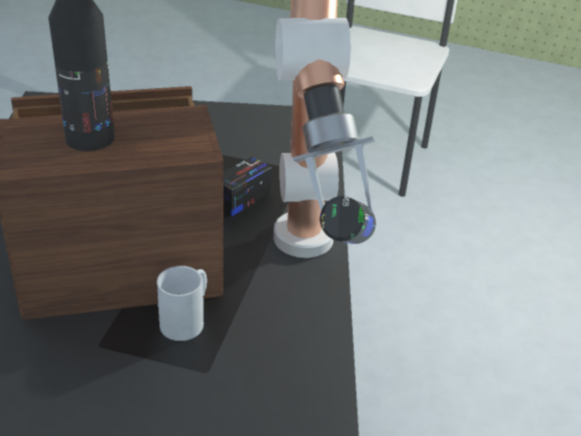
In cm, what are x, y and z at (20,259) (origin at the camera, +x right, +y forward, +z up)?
(-48.6, 142.5, -7.5)

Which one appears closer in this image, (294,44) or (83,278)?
(294,44)

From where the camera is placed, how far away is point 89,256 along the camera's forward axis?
1457mm

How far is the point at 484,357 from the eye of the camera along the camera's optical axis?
2.390m

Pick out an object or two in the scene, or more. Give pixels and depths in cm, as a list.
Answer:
- box (245,184): 179.1 cm
- jar (347,220): 119.0 cm
- mug (181,308): 144.0 cm
- bottle (81,65): 130.3 cm

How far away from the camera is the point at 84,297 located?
1.512 m

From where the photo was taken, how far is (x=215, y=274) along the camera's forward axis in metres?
1.554

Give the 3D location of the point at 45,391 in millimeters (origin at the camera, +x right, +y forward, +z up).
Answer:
(-425, 1378, -301)

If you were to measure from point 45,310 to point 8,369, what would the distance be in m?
0.140

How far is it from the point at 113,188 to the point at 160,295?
215 millimetres

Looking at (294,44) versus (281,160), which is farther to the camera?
(281,160)

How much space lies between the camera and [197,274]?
4.843 feet

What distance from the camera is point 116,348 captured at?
57.69 inches

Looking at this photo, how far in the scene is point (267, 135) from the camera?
2091 mm

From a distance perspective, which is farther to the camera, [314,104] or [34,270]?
[34,270]

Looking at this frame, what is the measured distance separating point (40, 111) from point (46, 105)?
0.057 ft

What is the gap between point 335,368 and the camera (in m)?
1.455

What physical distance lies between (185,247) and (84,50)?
0.411 meters
